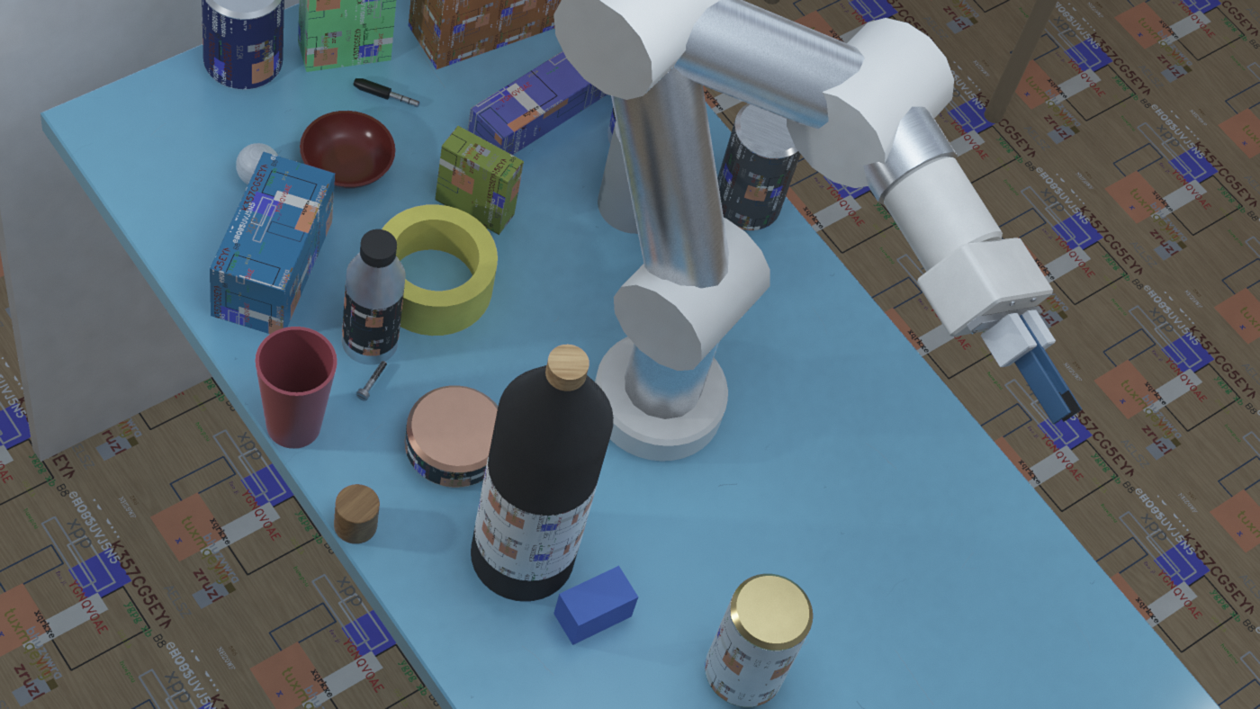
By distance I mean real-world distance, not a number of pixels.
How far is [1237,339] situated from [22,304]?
1678 mm

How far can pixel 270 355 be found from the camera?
182.6 cm

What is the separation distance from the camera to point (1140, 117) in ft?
10.907

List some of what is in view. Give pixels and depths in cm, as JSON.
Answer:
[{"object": "can", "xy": [758, 640], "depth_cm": 171.3}]

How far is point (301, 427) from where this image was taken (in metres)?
1.841

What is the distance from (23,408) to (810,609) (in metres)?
1.399

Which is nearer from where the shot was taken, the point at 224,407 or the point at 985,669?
the point at 985,669

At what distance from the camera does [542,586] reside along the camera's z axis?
1.815 m

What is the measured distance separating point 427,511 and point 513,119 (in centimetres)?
39.9

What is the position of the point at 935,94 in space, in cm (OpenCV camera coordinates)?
(22.9, -19.5, 165.7)

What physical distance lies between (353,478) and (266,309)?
0.166 meters

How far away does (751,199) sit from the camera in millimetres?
2022

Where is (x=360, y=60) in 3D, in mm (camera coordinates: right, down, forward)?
(-256, -279, 2098)

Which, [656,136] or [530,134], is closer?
[656,136]

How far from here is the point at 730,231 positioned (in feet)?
5.846

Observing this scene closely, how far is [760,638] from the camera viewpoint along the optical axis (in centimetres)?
171.3

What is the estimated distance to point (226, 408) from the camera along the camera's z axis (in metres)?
2.834

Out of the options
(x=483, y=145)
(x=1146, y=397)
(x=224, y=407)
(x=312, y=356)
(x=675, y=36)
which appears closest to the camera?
(x=675, y=36)
